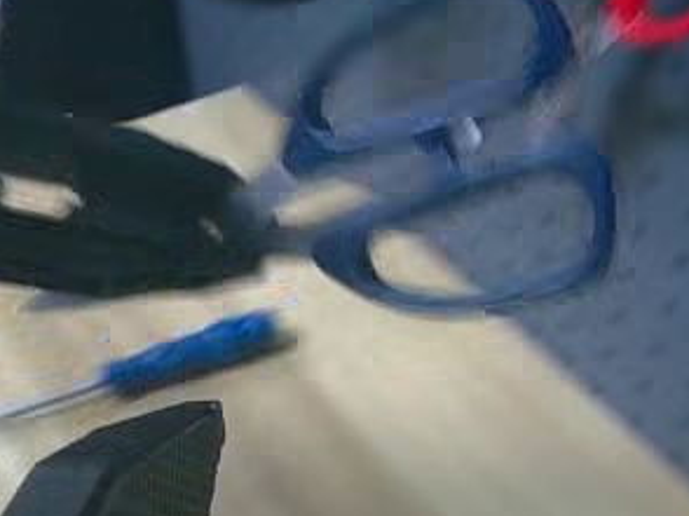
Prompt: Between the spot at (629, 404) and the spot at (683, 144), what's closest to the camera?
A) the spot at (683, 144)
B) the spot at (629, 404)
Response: A

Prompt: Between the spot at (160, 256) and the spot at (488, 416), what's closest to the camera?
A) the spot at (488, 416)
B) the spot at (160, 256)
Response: B

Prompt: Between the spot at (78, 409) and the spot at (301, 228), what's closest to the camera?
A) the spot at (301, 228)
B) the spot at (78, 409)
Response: A

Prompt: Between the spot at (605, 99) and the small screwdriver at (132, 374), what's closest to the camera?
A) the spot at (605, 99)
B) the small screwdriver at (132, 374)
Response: A

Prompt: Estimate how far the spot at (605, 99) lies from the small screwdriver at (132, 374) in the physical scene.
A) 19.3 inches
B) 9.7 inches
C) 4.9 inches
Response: B

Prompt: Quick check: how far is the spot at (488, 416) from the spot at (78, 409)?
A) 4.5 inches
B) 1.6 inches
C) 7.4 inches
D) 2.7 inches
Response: C

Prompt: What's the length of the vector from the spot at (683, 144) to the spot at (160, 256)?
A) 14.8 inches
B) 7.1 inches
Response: B

